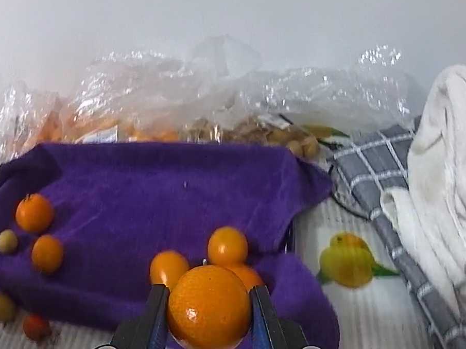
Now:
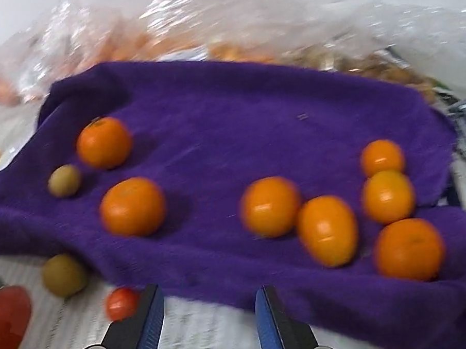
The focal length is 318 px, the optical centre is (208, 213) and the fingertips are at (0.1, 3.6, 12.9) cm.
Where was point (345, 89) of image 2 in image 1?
[224, 156]
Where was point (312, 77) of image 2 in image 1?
[196, 150]
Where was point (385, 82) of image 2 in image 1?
[262, 145]
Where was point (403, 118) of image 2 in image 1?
[272, 176]
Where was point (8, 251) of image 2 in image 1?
out of view
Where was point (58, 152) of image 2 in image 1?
[4, 219]
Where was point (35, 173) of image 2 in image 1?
out of view
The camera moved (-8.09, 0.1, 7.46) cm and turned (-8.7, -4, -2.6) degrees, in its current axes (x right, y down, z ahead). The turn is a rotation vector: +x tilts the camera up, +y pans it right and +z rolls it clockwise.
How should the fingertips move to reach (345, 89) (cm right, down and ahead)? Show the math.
In image 1: (224, 156)
Lens distortion: too large to triangulate
Depth ~ 25.3 cm
Right of the camera ~ 12.3 cm
Down from the camera ~ -11.2 cm
Offset = (right, down, depth) - fingertips = (12.3, -11.2, 25.3) - (0.1, 3.6, 12.9) = (12.2, -14.8, 12.4) cm
Is that point where the fingertips would close? no
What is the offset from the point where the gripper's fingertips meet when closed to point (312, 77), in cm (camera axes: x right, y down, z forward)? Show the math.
In image 1: (196, 150)
Lens distortion: too large to triangulate
Depth ~ 25.9 cm
Right of the camera ~ 9.4 cm
Down from the camera ~ -12.3 cm
Offset = (right, down, depth) - fingertips = (9.4, -12.3, 25.9) - (0.1, 3.6, 12.9) = (9.3, -15.9, 13.0) cm
Is that point where the fingertips would close? no
